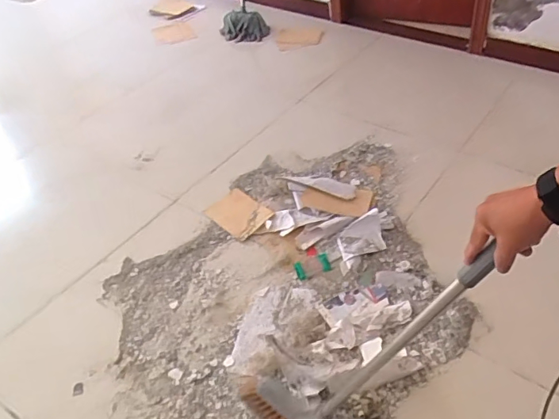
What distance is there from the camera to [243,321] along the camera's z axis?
1.503 metres

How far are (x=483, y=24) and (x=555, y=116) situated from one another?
2.450 ft

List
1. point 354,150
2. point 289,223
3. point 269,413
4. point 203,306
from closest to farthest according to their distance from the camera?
1. point 269,413
2. point 203,306
3. point 289,223
4. point 354,150

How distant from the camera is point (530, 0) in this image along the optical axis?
2117mm

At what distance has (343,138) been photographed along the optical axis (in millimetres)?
2170

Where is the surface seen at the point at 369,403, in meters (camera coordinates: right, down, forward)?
(0.231, 0.497, 1.240)

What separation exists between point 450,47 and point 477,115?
23.60 inches

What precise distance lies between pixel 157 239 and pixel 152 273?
0.143 m

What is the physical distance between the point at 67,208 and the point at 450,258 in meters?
1.485

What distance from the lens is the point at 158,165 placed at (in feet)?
6.888

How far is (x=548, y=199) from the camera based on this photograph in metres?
0.468

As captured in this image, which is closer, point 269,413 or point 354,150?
point 269,413

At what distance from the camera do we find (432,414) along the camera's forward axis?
48.70 inches

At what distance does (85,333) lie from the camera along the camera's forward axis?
154.8cm

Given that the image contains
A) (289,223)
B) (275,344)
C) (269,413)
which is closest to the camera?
(269,413)

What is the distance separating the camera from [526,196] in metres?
0.503

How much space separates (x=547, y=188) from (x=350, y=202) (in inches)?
51.41

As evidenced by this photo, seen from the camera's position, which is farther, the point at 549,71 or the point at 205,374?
the point at 549,71

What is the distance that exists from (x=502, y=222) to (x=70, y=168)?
196.6cm

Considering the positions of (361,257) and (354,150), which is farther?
(354,150)

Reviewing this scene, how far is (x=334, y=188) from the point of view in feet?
5.975

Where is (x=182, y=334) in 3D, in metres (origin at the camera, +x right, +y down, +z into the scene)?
(-0.283, 0.372, 1.506)

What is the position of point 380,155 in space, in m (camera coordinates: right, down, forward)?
(0.417, -0.221, 1.956)
